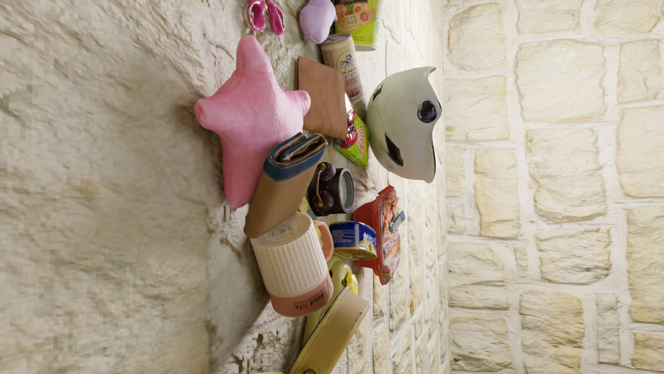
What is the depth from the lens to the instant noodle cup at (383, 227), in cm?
100.6
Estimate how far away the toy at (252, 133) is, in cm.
52.6
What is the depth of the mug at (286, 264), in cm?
60.5
